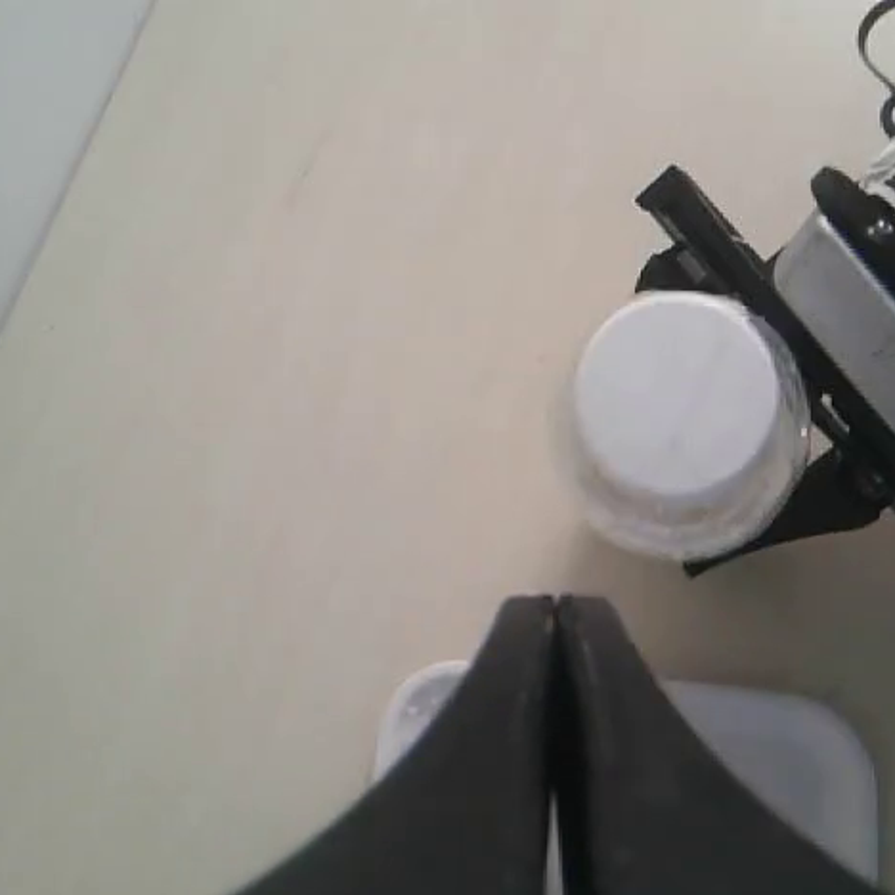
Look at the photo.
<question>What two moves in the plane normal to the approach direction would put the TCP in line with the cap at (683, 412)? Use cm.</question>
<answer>right: 2.4, then up: 0.7</answer>
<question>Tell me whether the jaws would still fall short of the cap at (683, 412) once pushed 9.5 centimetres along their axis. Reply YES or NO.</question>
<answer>NO</answer>
